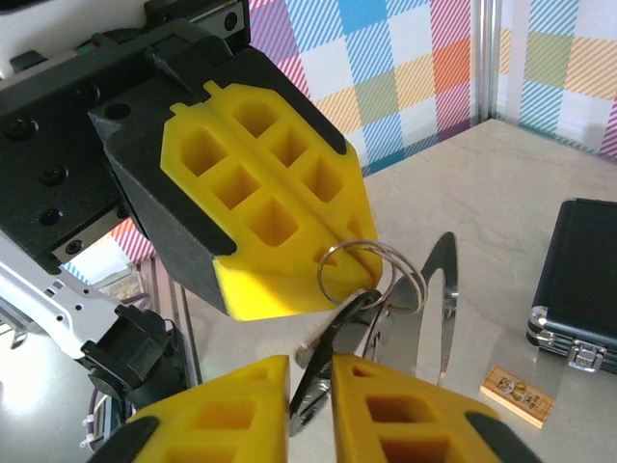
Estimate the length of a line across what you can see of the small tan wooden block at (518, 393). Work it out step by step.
Physical span ≈ 3.1 cm
Endpoints: (509, 409), (525, 383)
Span in the image = √((525 - 509)² + (409 - 383)²) = 31 px
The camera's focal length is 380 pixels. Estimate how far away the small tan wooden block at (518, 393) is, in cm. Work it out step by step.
Depth = focal length × physical span / span in the image = 380 × 3.1 / 31 = 38.0 cm
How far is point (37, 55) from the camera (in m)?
0.092
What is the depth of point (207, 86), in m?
0.094
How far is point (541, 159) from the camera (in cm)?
65.5
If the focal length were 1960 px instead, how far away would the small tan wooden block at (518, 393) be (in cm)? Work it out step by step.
Depth = focal length × physical span / span in the image = 1960 × 3.1 / 31 = 196.0 cm
